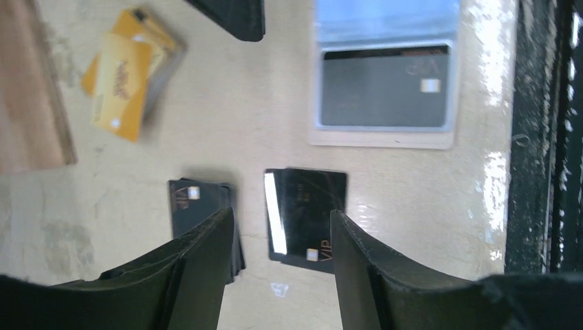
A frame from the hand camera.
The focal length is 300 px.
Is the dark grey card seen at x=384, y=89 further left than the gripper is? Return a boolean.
false
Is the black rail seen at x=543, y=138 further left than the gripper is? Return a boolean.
false
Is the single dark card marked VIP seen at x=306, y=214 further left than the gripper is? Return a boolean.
false
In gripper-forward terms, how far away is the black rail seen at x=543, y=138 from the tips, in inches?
approximately 2.5 in
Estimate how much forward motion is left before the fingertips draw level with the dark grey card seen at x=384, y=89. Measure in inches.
approximately 4.2 in
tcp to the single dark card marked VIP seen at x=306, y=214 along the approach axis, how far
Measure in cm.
approximately 5.7 cm
